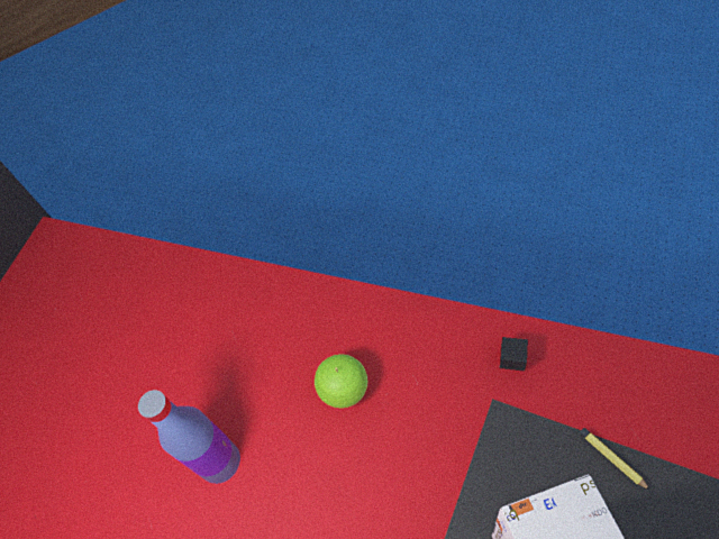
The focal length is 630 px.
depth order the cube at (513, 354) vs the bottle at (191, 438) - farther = The cube
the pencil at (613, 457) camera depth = 0.792m
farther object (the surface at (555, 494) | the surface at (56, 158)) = The surface at (56, 158)
